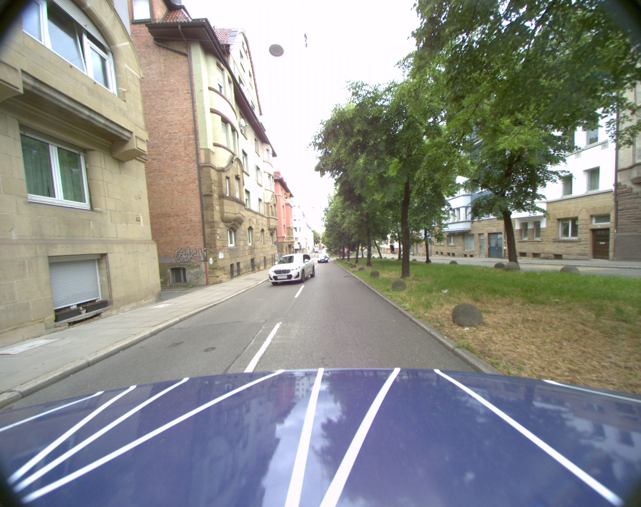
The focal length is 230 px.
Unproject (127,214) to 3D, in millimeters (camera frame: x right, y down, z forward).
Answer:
(-6520, -1406, 7578)

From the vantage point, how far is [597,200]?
49.7ft

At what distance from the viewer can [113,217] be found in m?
7.04

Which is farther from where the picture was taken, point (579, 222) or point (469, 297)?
point (579, 222)

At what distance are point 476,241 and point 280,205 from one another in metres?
27.3

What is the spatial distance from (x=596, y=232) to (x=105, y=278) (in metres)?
26.8

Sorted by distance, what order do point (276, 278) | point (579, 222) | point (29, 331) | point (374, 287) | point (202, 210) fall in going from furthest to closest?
point (579, 222) → point (202, 210) → point (276, 278) → point (374, 287) → point (29, 331)

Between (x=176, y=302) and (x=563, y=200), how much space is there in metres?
26.4

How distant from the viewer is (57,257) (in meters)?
5.45

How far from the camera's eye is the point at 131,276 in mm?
7497

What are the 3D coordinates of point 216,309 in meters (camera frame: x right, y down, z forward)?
(-3.80, 1.91, 8.12)

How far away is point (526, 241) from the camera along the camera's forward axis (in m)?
20.6

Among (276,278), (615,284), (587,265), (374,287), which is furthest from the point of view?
(587,265)

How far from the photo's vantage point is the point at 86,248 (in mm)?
6128

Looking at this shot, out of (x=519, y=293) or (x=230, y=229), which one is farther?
(x=230, y=229)

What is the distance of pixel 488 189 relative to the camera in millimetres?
10977

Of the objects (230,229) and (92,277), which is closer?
(92,277)

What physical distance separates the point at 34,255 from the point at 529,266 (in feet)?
78.4

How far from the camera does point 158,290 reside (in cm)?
863

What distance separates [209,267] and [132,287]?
234 inches

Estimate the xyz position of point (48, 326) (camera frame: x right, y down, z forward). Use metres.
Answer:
(-6.30, 1.61, 5.19)

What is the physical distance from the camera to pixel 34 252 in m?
5.00

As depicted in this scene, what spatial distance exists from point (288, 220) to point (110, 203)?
110ft
